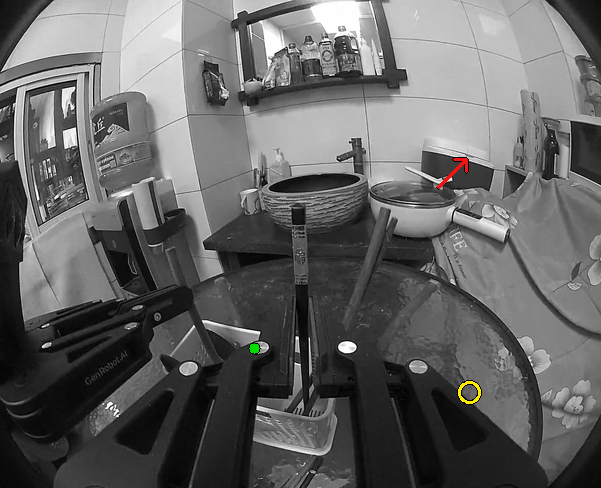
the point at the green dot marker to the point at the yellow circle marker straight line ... 0.33 m
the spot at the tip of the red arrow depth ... 0.61 m
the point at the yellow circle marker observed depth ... 0.20 m
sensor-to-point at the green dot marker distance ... 0.07 m
